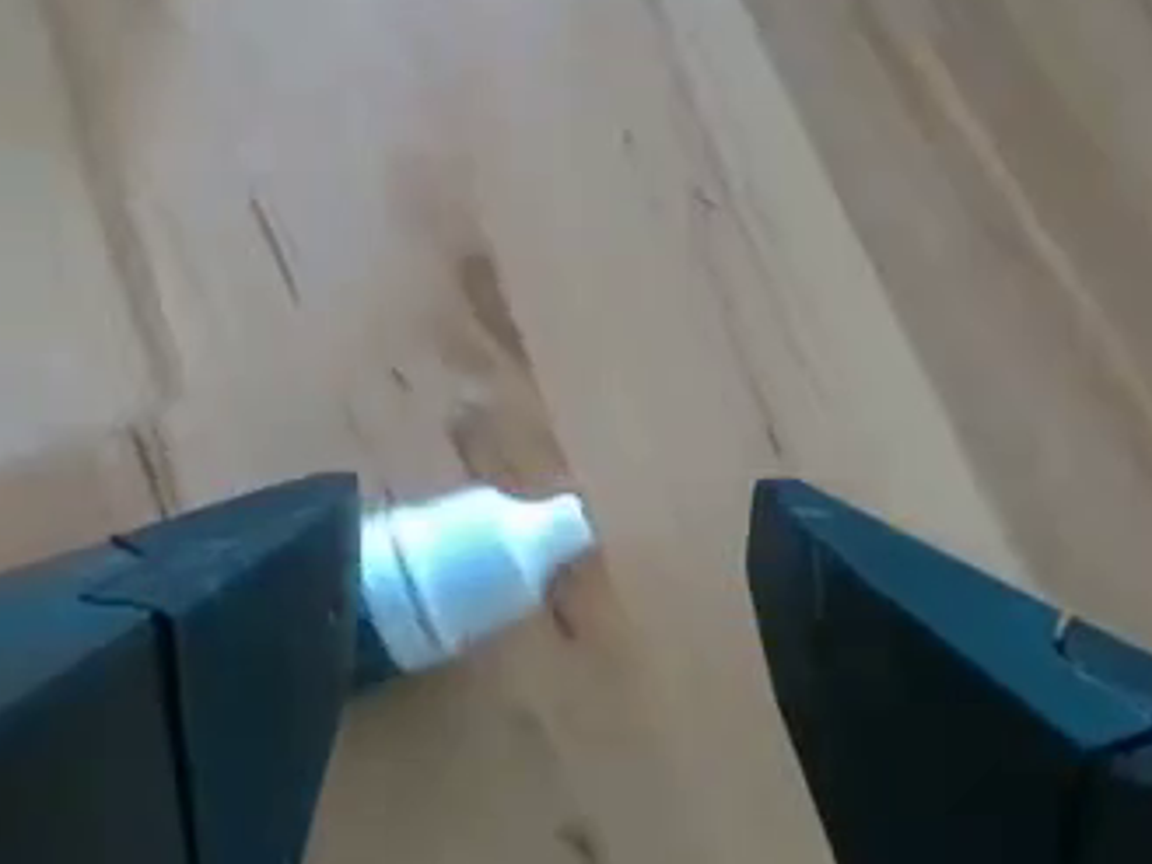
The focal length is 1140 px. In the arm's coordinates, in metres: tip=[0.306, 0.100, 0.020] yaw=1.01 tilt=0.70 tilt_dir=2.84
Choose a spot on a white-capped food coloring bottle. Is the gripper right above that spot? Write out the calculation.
White-capped food coloring bottle: pixel (460, 564)
Spot straight below the gripper: (606, 552)
Gap right in the picture ~ -0.015 m
Gap up in the picture ~ -0.002 m
Picture right, in the arm's axes = (cos(yaw), sin(yaw)) = (cos(1.01), sin(1.01)) = (0.532, 0.847)
Picture up, in the arm's axes = (-sin(yaw), cos(yaw)) = (-0.847, 0.532)
Move = gap right * picture right + gap up * picture up = -0.015 * (0.532, 0.847) + (-0.002) * (-0.847, 0.532) = (-0.006, -0.014) m
Goal = tip + move = (0.306, 0.100) + (-0.006, -0.014) = (0.300, 0.086) m
Length of the move = sqrt((-0.006)**2 + (-0.014)**2) = 0.015 m
Lined up (within 0.02 m)? 0.015 < 0.02, so yes
